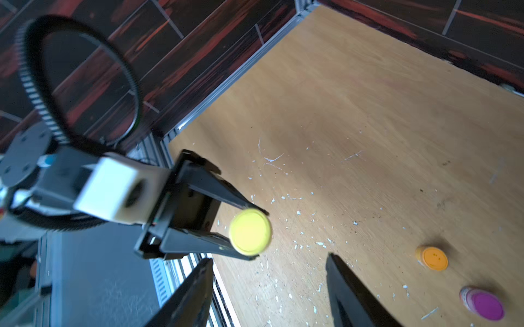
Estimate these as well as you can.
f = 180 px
Q1. Which sideways direction, left or right, would bring the gripper nearer to the pink-lidded jar as the camera sees it?
A1. right

Q2. Would tapping the pink-lidded jar from the right move it closer to the middle of the image?
A2. yes

Q3. Stretching a string straight from the camera to each, which of the yellow lid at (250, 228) or the pink-lidded jar needs less string?
A3. the yellow lid

Q4. If a radar at the camera scanned the scene, which of the yellow lid or the pink-lidded jar would give the longer echo delay?
A4. the pink-lidded jar

